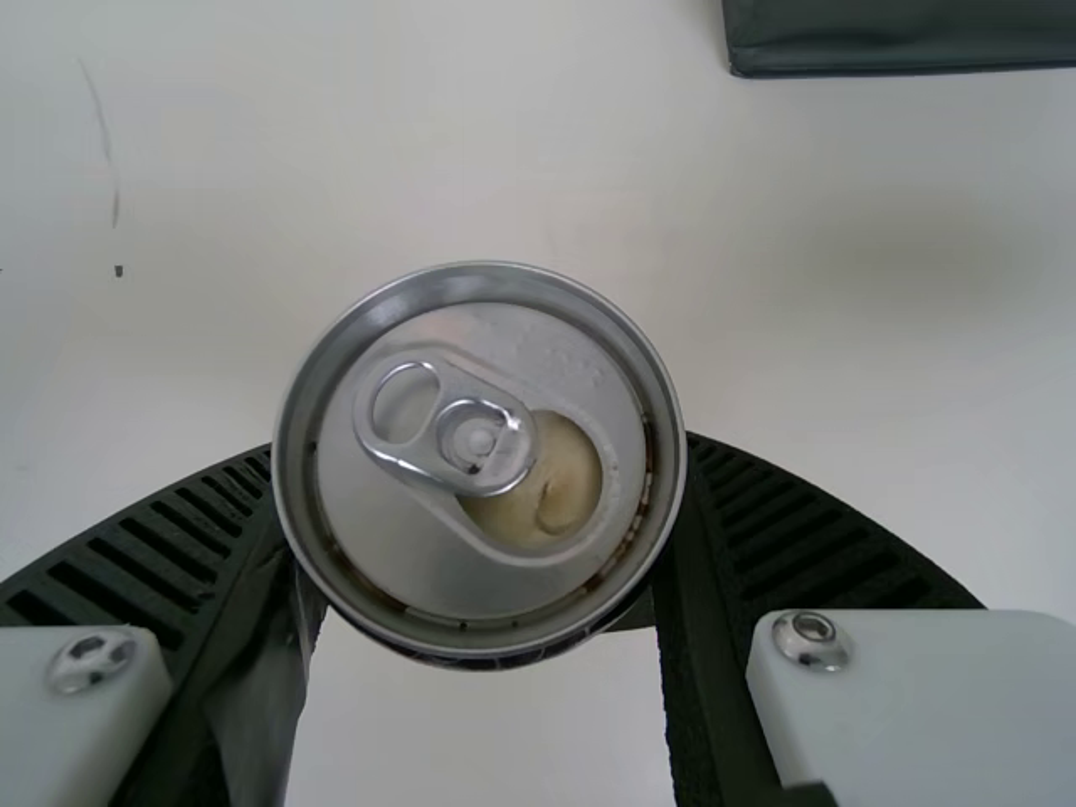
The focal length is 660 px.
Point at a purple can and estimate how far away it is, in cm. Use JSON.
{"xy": [362, 505], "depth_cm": 10.1}
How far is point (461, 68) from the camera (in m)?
0.397
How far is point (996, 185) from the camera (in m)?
0.422
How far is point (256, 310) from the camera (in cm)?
35.0
